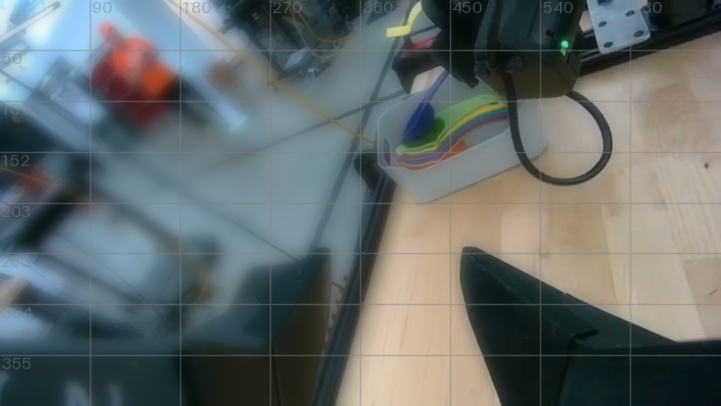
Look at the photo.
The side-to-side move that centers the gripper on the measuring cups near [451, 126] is 9.5cm right.
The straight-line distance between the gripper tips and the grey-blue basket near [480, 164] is 35.5cm.
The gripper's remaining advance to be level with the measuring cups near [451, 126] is 35.4cm.
